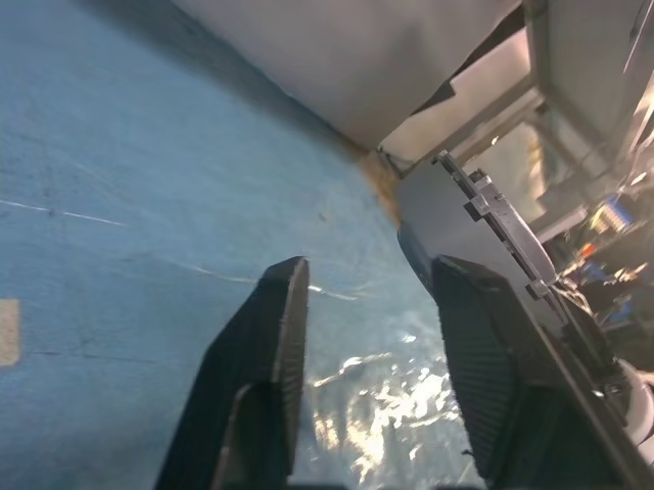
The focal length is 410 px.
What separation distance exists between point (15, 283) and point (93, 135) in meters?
0.139

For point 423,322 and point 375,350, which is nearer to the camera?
point 375,350

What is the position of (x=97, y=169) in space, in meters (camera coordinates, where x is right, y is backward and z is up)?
(-0.145, -0.250, 0.047)

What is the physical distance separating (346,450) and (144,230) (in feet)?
0.608

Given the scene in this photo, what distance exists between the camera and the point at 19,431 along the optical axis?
0.137 meters

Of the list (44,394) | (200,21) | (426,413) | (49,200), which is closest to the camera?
(44,394)

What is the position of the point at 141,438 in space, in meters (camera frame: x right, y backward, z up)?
(-0.077, -0.164, -0.080)

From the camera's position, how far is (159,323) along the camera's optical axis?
210 millimetres

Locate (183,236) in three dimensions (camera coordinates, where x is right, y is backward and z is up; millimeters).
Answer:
(-97, -270, 6)

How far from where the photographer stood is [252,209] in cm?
37.1

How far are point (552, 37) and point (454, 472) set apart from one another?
871 millimetres

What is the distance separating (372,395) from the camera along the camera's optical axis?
31.5cm

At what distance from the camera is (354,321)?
37.3 centimetres

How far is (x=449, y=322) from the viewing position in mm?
91

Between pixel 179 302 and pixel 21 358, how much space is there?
0.084 metres

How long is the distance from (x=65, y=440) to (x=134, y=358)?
4.6 centimetres

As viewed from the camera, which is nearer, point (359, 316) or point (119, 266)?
point (119, 266)

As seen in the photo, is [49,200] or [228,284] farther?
[228,284]

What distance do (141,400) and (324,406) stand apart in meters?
0.122

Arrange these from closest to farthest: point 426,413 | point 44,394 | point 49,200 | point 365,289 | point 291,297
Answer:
point 291,297
point 44,394
point 49,200
point 426,413
point 365,289

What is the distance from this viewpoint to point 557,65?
86.7 cm

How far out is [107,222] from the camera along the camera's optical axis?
22.8 centimetres

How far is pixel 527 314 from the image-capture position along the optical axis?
0.237ft
